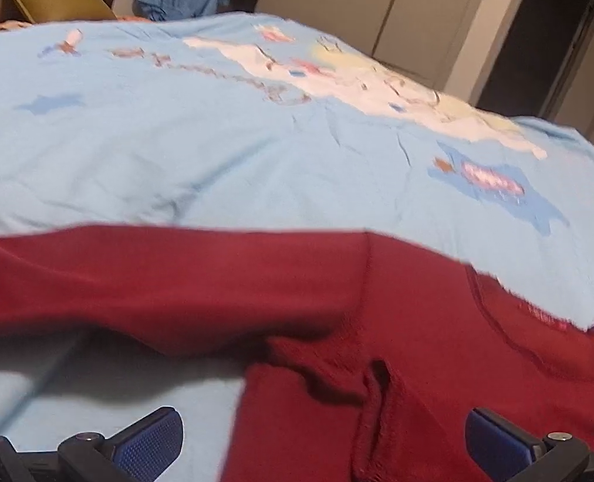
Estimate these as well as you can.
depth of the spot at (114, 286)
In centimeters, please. Around 23.6cm.
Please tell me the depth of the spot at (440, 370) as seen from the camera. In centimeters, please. Around 26.0cm.
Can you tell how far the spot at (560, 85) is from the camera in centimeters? Around 332.2cm.
